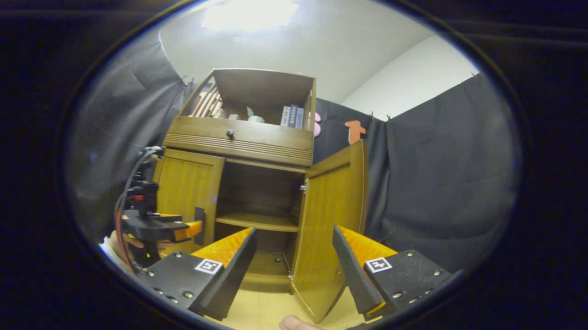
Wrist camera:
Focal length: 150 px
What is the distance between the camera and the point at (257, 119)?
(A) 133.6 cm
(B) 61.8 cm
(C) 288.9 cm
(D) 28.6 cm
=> B
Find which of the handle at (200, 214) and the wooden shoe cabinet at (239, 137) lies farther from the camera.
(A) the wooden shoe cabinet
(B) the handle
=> A
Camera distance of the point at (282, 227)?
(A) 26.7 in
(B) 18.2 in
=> B
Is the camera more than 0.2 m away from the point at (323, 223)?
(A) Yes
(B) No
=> A
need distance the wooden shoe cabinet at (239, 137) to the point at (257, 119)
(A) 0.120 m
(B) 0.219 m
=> B
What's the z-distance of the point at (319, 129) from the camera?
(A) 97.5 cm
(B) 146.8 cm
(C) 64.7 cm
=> A
